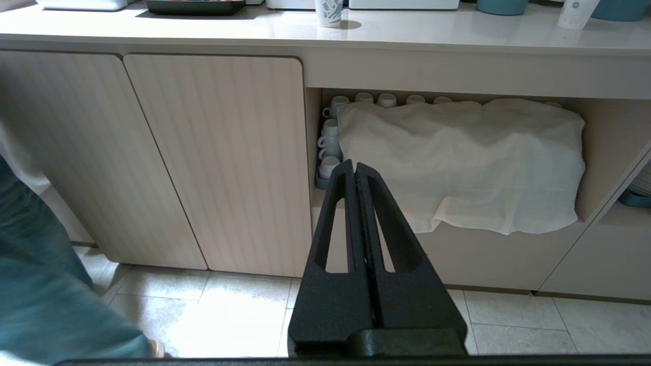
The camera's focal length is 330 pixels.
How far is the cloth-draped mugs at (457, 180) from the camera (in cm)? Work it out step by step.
True span ≈ 38.0 cm
Opposite edges: (456, 226), (459, 101)
Span in the image = √((459 - 456)² + (226 - 101)²) = 125 px
Depth = focal length × true span / span in the image = 330 × 38.0 / 125 = 100.3 cm
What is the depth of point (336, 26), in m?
0.743
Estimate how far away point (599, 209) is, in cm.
91.4
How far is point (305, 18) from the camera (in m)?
0.794
